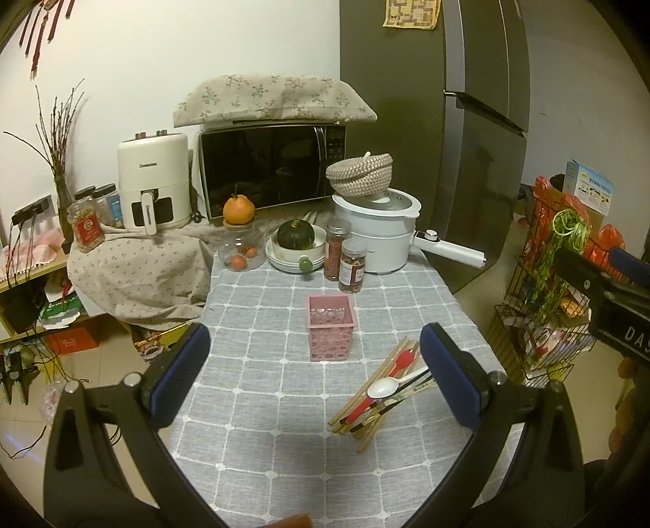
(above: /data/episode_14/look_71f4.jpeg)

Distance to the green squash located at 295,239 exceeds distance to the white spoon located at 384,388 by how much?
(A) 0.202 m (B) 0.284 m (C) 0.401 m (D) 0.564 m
B

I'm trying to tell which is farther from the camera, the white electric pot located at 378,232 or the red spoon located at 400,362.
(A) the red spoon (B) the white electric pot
B

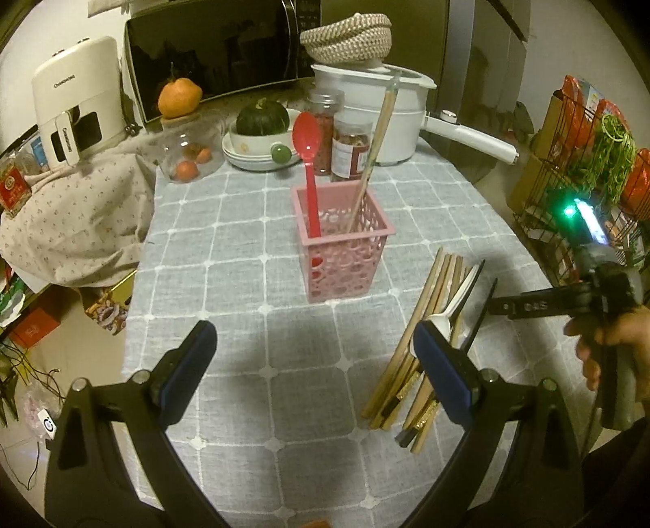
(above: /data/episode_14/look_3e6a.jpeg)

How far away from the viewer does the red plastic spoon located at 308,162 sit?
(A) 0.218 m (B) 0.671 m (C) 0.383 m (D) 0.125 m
A

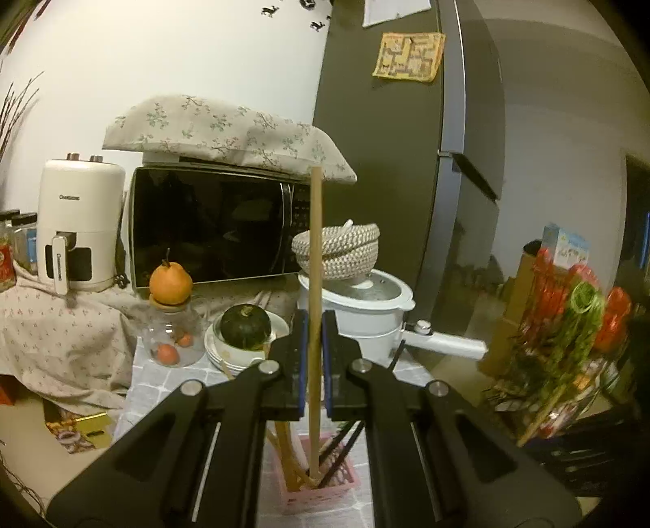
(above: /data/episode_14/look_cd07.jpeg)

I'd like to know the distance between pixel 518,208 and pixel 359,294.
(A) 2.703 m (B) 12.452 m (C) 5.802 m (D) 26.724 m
A

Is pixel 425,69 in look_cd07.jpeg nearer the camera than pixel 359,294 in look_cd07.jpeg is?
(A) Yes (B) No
B

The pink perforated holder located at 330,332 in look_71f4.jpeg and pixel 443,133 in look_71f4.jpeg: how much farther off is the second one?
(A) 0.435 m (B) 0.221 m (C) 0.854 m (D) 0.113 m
B

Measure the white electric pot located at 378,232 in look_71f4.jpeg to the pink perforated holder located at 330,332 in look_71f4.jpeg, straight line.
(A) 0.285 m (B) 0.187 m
A

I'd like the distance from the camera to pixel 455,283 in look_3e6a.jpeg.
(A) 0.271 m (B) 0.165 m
A

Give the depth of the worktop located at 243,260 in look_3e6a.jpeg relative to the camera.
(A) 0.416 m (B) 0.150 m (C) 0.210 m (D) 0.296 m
D

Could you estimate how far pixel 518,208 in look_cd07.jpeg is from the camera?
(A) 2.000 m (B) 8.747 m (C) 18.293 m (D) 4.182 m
A

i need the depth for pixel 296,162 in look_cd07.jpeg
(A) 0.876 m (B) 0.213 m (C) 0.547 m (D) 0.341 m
C

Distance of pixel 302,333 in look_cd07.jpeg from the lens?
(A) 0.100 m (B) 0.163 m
A

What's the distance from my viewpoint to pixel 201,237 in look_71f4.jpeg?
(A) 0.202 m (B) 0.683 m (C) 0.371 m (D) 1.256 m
B

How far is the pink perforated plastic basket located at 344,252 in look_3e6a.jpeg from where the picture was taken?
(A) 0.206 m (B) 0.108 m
A

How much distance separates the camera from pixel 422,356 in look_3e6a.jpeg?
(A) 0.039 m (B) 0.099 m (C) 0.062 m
B

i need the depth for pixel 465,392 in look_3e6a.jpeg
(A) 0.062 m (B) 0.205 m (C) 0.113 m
A

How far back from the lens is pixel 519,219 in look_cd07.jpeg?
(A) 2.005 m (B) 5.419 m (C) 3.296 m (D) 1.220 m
A

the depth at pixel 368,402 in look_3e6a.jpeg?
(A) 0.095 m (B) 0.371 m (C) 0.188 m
C

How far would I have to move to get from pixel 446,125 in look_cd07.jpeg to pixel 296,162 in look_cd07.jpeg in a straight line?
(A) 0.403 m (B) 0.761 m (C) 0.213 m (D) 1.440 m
A

